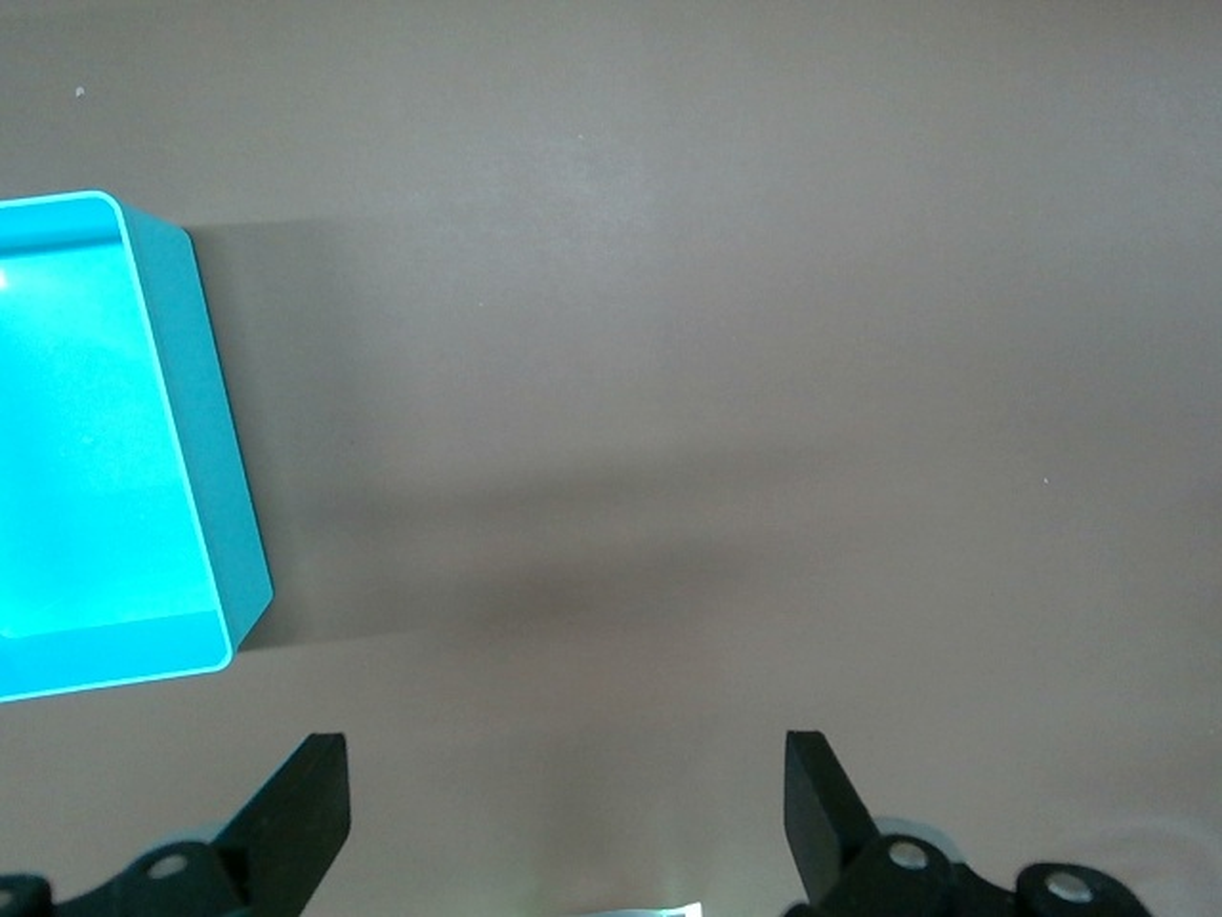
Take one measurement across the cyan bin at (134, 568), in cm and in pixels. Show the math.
True size ≈ 33.0 cm
Opposite edges: (136, 211), (136, 681)
Apparent size = 681 − 211 = 470 px
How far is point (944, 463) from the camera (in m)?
0.608
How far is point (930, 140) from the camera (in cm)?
54.5
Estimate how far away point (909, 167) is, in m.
0.549
